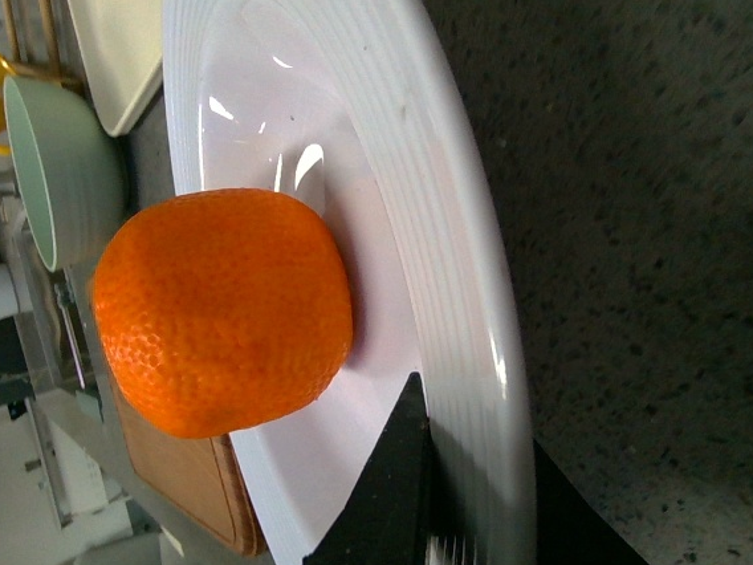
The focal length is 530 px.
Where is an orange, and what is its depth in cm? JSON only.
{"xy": [223, 309], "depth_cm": 12.5}
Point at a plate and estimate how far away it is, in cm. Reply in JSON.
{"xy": [362, 104], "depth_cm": 7.5}
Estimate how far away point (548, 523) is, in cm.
6.5
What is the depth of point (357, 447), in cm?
17.7
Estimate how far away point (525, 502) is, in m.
0.063
